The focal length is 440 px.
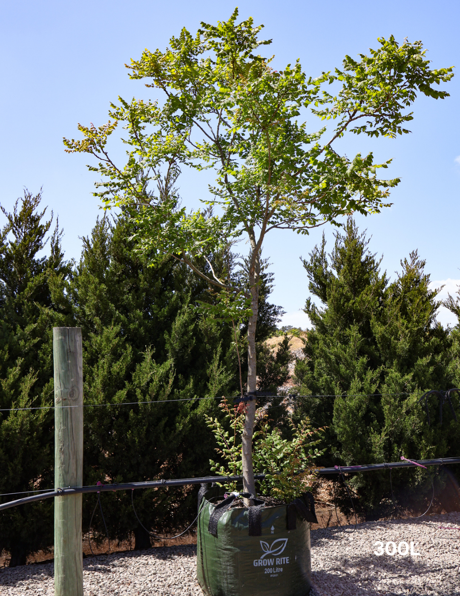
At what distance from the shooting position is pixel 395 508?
5.54 metres

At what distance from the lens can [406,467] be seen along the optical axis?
216 inches

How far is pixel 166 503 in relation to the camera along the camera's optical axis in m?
4.67

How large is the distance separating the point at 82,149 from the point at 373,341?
4742mm

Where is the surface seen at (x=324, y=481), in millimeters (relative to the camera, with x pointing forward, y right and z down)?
(6012, 1290, 2507)

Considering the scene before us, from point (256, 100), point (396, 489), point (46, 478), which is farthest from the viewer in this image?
point (396, 489)

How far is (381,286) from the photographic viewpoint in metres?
6.62

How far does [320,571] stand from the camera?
382cm

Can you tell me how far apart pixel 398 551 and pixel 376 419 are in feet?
6.01

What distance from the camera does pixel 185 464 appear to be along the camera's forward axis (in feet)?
15.9

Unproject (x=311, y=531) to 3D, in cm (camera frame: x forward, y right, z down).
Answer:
(492, 91, 262)

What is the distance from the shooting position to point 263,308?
21.1ft

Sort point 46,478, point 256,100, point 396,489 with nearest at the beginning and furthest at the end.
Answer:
point 256,100 → point 46,478 → point 396,489

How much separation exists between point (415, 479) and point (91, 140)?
17.3 ft

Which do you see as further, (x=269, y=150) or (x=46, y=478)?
(x=46, y=478)

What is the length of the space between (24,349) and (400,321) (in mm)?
4848

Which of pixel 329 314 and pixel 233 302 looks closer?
pixel 233 302

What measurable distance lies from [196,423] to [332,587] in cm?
204

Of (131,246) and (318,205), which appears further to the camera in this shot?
(131,246)

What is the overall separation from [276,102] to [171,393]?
327 centimetres

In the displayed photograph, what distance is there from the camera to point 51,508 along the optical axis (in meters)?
4.40

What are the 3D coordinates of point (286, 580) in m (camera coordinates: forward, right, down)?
(3.15, 0.41, 2.02)

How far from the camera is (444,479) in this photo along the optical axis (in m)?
5.72
